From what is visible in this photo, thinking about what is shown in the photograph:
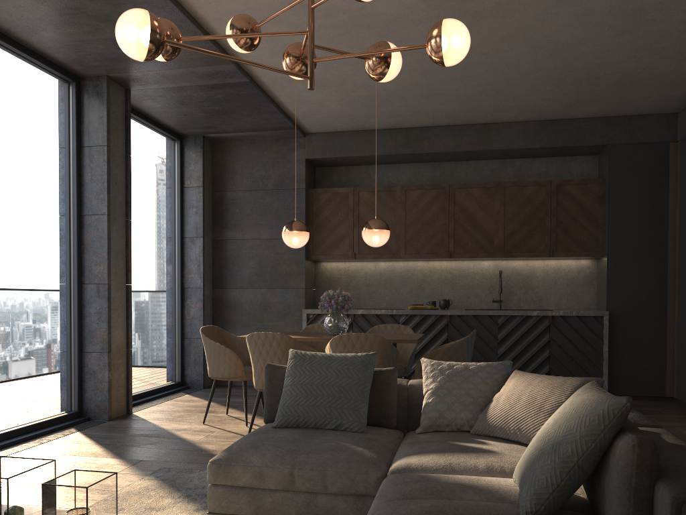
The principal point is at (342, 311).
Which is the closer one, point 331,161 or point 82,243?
point 82,243

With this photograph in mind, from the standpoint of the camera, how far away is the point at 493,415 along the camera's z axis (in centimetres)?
296

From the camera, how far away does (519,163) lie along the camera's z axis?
7.05 meters

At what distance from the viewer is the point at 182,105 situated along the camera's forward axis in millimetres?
5926

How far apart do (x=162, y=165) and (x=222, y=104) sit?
1.20 m

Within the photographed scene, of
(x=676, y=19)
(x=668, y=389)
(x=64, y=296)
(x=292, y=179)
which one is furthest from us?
(x=292, y=179)

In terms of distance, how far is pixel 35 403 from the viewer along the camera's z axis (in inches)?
186

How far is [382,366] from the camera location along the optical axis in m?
4.21

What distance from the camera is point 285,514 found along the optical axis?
8.82 feet

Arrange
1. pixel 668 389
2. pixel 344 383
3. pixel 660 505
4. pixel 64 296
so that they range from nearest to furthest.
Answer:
pixel 660 505 < pixel 344 383 < pixel 64 296 < pixel 668 389

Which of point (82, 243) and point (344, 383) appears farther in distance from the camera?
point (82, 243)

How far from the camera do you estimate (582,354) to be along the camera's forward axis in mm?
6391

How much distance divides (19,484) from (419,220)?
19.0 feet

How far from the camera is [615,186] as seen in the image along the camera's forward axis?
20.9ft

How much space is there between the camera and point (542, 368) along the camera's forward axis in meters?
6.51

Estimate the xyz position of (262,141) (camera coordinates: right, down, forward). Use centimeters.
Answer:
(-98, -207, 719)

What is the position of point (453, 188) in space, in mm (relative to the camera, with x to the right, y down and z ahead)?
(1288, -1428, 6873)

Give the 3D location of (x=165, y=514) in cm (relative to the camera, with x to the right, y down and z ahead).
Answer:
(-87, 99, 290)

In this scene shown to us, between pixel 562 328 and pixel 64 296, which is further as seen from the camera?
pixel 562 328

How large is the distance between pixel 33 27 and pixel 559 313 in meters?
5.46

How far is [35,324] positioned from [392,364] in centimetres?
286

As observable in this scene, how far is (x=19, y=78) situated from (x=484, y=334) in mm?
5004

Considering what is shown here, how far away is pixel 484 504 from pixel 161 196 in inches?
222
